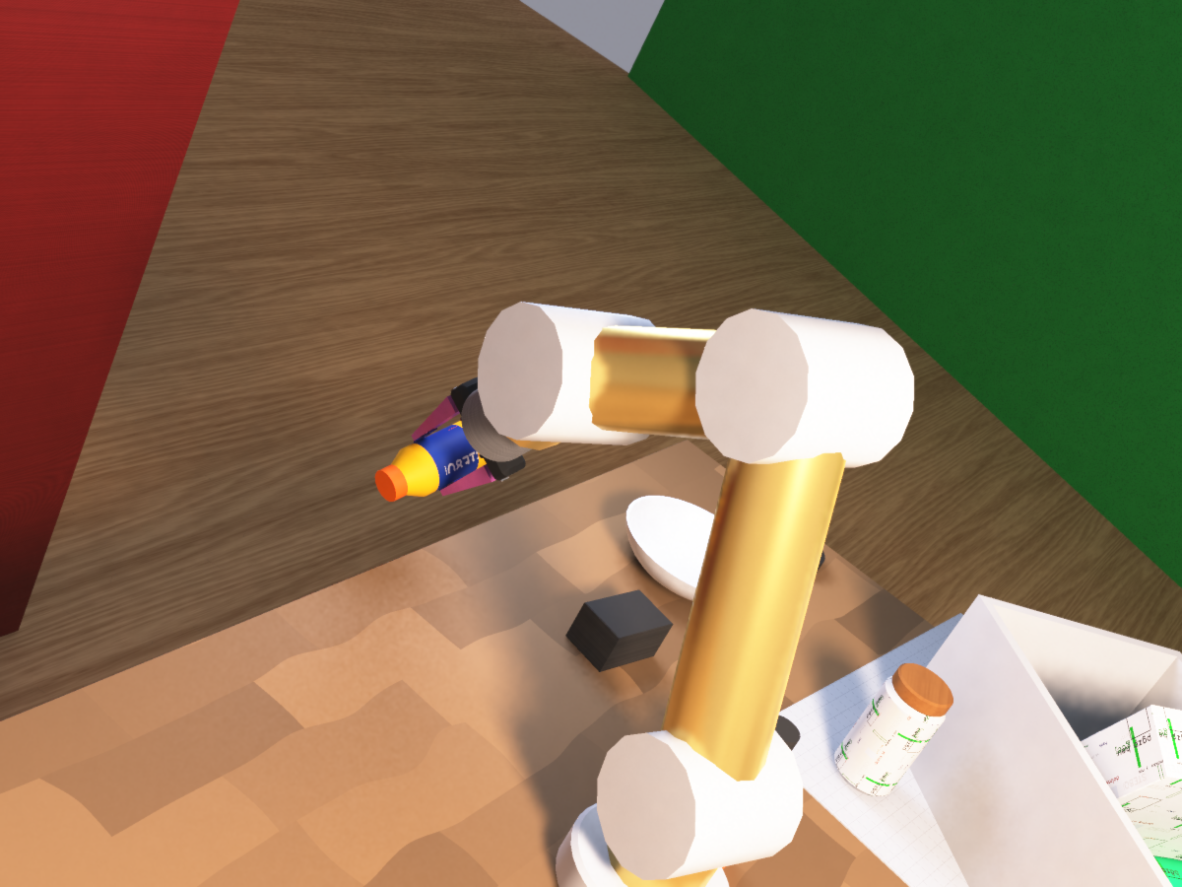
Which of the two, the block located at (x=619, y=630) or the spot at pixel (x=225, y=525), is further from the camera?

the spot at pixel (x=225, y=525)

Between the spot at pixel (x=61, y=642) and the jar located at (x=893, y=729), which is nearer the lens?

the jar located at (x=893, y=729)

closer to camera: the spot at pixel (x=855, y=506) or the bottle located at (x=428, y=464)?

the bottle located at (x=428, y=464)

Please report the distance between the lens and the spot at pixel (x=1092, y=836). Roughly is fine.

1.2 m

Measure how far the block located at (x=619, y=630) and the spot at pixel (x=61, y=642) are from each other. Roughly is fine.

1.2 m

